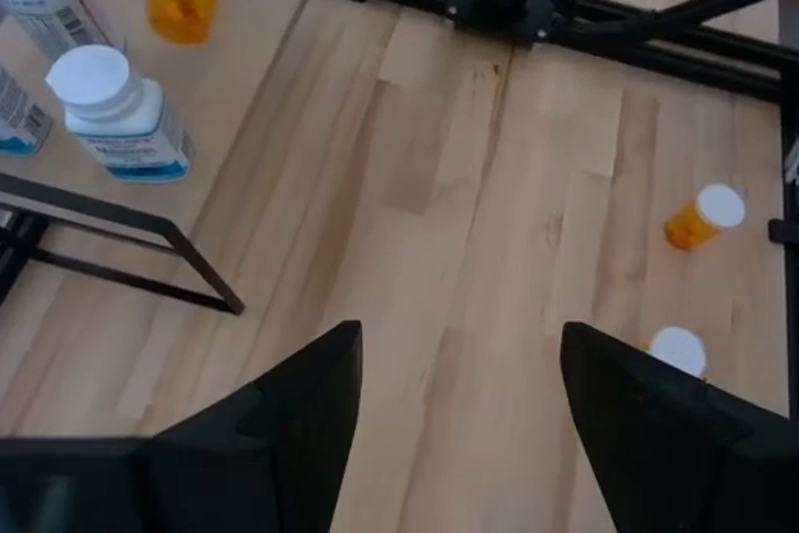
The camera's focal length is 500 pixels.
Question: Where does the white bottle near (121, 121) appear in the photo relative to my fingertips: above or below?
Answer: above

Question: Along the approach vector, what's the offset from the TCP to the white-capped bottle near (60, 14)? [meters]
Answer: 0.241

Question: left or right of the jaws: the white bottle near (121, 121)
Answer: left

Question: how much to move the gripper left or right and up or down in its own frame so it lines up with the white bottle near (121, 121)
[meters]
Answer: left by 0.177; up by 0.037

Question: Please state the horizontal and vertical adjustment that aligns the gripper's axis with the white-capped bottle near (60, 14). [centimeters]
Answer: left by 23.8; up by 9.7

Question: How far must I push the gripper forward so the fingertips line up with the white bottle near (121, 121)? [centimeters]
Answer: 18.2

